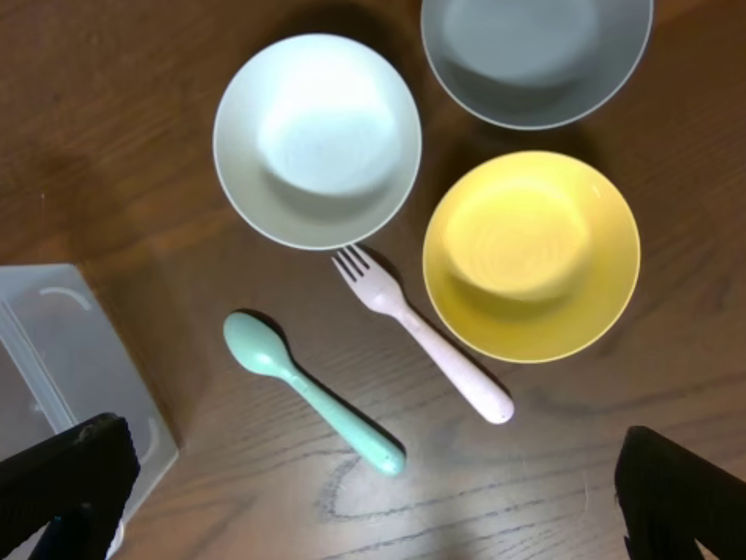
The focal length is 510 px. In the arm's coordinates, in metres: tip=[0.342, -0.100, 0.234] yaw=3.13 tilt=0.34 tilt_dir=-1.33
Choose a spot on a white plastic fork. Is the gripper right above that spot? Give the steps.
White plastic fork: pixel (367, 278)
Going straight down, the gripper lands at: (402, 294)
Error right in the picture ~ -0.023 m
Error up in the picture ~ 0.011 m
Picture right, in the arm's axes = (cos(yaw), sin(yaw)) = (cos(3.13), sin(3.13)) = (-1.000, 0.012)
Picture up, in the arm's axes = (-sin(yaw), cos(yaw)) = (-0.012, -1.000)
Move = error right * picture right + error up * picture up = -0.023 * (-1.000, 0.012) + 0.011 * (-0.012, -1.000) = (0.023, -0.011) m
Goal = tip + move = (0.342, -0.100) + (0.023, -0.011) = (0.365, -0.111) m
Distance to move = sqrt(0.023**2 + (-0.011)**2) = 0.025 m
Lined up (within 0.02 m)? 0.025 >= 0.02, so no
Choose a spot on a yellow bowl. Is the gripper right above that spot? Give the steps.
Yellow bowl: pixel (531, 258)
Going straight down, the gripper lands at: (402, 294)
Error right in the picture ~ 0.083 m
Error up in the picture ~ 0.025 m
Picture right, in the arm's axes = (cos(yaw), sin(yaw)) = (cos(3.13), sin(3.13)) = (-1.000, 0.012)
Picture up, in the arm's axes = (-sin(yaw), cos(yaw)) = (-0.012, -1.000)
Move = error right * picture right + error up * picture up = 0.083 * (-1.000, 0.012) + 0.025 * (-0.012, -1.000) = (-0.083, -0.024) m
Goal = tip + move = (0.342, -0.100) + (-0.083, -0.024) = (0.259, -0.124) m
Distance to move = sqrt((-0.083)**2 + (-0.024)**2) = 0.086 m
Lined up (within 0.02 m)? 0.086 >= 0.02, so no
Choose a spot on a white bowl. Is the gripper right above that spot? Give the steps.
White bowl: pixel (316, 125)
Going straight down, the gripper lands at: (402, 294)
Error right in the picture ~ -0.057 m
Error up in the picture ~ 0.109 m
Picture right, in the arm's axes = (cos(yaw), sin(yaw)) = (cos(3.13), sin(3.13)) = (-1.000, 0.012)
Picture up, in the arm's axes = (-sin(yaw), cos(yaw)) = (-0.012, -1.000)
Move = error right * picture right + error up * picture up = -0.057 * (-1.000, 0.012) + 0.109 * (-0.012, -1.000) = (0.056, -0.110) m
Goal = tip + move = (0.342, -0.100) + (0.056, -0.110) = (0.398, -0.210) m
Distance to move = sqrt(0.056**2 + (-0.110)**2) = 0.123 m
Lined up (within 0.02 m)? 0.123 >= 0.02, so no
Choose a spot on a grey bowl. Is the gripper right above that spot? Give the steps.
Grey bowl: pixel (534, 58)
Going straight down, the gripper lands at: (402, 294)
Error right in the picture ~ 0.079 m
Error up in the picture ~ 0.148 m
Picture right, in the arm's axes = (cos(yaw), sin(yaw)) = (cos(3.13), sin(3.13)) = (-1.000, 0.012)
Picture up, in the arm's axes = (-sin(yaw), cos(yaw)) = (-0.012, -1.000)
Move = error right * picture right + error up * picture up = 0.079 * (-1.000, 0.012) + 0.148 * (-0.012, -1.000) = (-0.081, -0.147) m
Goal = tip + move = (0.342, -0.100) + (-0.081, -0.147) = (0.261, -0.247) m
Distance to move = sqrt((-0.081)**2 + (-0.147)**2) = 0.168 m
Lined up (within 0.02 m)? 0.168 >= 0.02, so no
